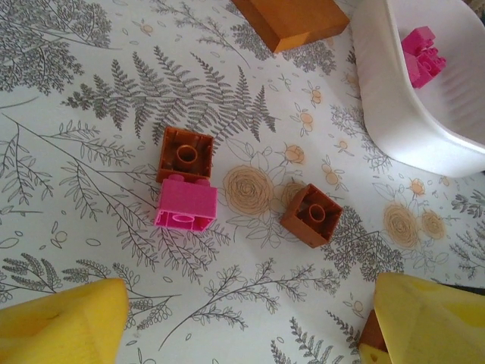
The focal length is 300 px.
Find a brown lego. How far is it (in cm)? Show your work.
Pixel: (312, 215)
Edges: (292, 201), (333, 232)
Span in pixels = √((333 - 292)² + (232 - 201)²) = 51 px
Real span ≈ 3.5 cm
Distance = focal length · real span / span in pixels = 300 · 3.5 / 51 = 20.6 cm
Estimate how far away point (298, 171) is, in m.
0.244
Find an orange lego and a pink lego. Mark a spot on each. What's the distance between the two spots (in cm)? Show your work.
Orange lego: pixel (186, 157), depth ≈ 19.4 cm
Pink lego: pixel (187, 205), depth ≈ 16.3 cm
Gap in the image plane ≈ 3.0 cm
Depth gap = 19.4 - 16.3 = 3.1 cm
Distance = √(gap in the image plane² + depth gap²) = √(3.0² + 3.1²) = 4.3 cm
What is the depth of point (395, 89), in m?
0.249
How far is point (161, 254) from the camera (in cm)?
17.8
